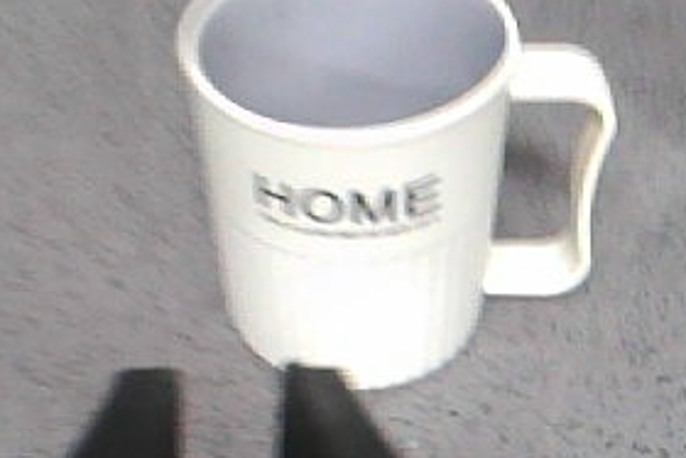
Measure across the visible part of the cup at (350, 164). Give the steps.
Physical size: about 10.7 cm
Edges: (207, 192), (613, 113)
Apparent size = sqrt((613 - 207)^2 + (192 - 113)^2) = 414 px
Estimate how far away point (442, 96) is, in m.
0.335
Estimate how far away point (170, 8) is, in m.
0.509
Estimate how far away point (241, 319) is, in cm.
35.1
